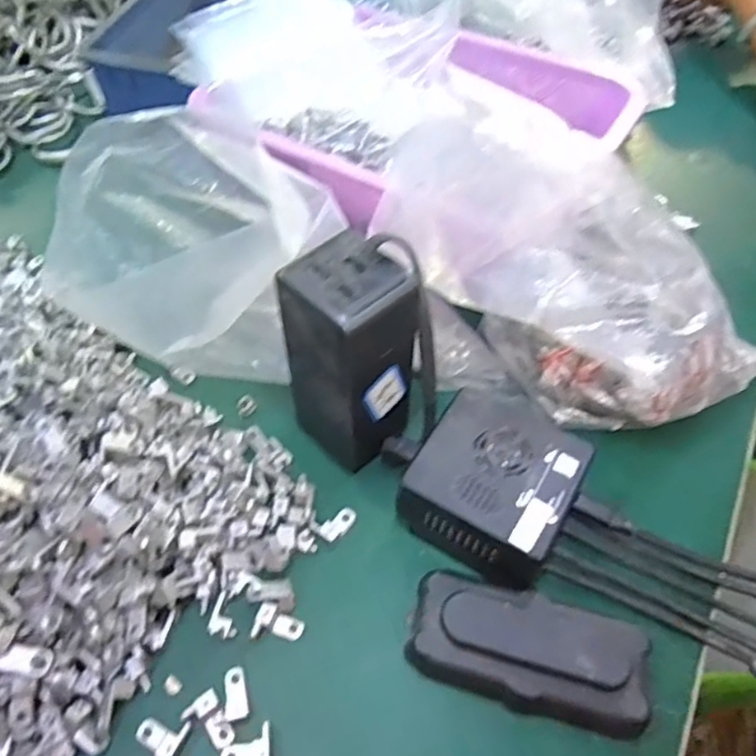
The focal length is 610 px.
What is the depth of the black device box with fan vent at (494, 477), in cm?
32.8
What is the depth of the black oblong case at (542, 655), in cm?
28.8
